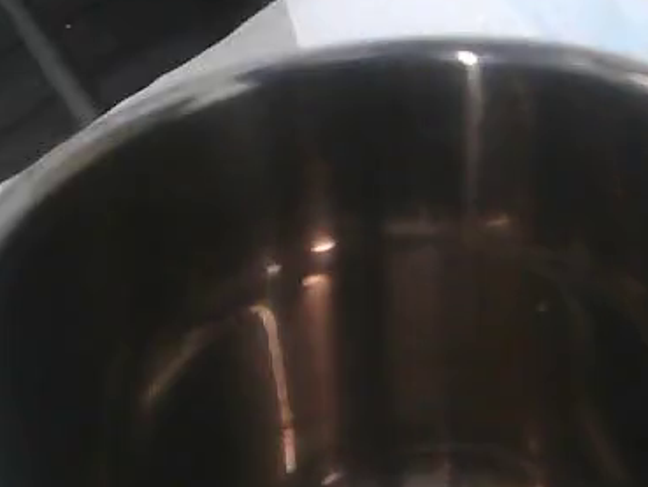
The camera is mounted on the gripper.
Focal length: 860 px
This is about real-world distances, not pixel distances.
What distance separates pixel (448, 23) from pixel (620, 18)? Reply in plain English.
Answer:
The distance is about 13.6 centimeters.
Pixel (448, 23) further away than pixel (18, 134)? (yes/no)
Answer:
no
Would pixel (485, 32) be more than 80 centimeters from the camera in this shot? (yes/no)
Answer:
no
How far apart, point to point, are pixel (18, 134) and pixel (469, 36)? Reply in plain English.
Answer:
That's roughly 160.7 centimeters.
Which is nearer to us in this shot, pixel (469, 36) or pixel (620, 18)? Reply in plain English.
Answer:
Pixel (620, 18) is closest.
